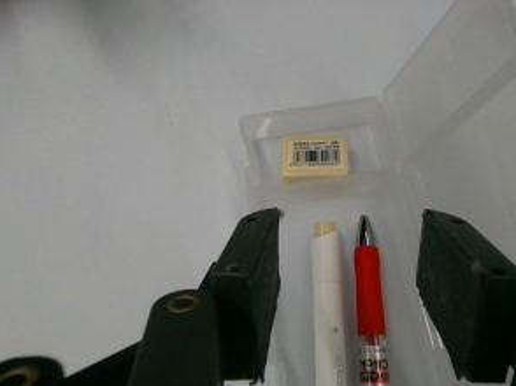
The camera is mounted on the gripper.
**Question:** Compared to the small cream eraser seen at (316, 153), which way vertically is the white pen seen at (332, 369) in the image, down or up?
A) down
B) up
**Answer:** A

**Question:** For the red pen seen at (371, 309) to end up horizontally centred in the image, which way sideways does it need to move?
A) right
B) left
**Answer:** B

**Question:** i want the red pen seen at (371, 309) where the white pen seen at (332, 369) is. how far left/right, up/down and forward/back in camera terms?
A) left 0.02m / down 0.02m / back 0.01m
B) left 0.02m / up 0.02m / back 0.01m
**Answer:** A

